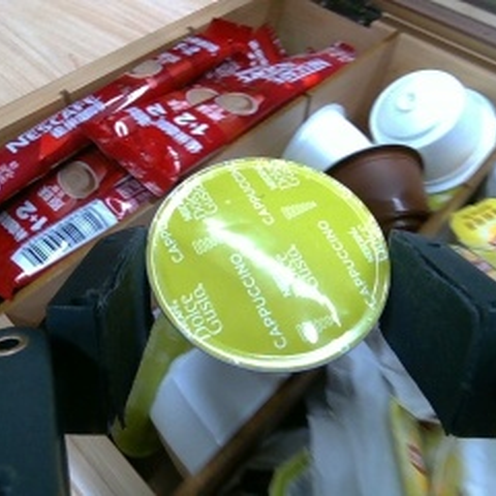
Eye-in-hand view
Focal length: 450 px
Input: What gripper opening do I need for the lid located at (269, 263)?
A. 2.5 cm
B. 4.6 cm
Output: B
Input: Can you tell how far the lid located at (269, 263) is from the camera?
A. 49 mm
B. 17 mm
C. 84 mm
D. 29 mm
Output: C
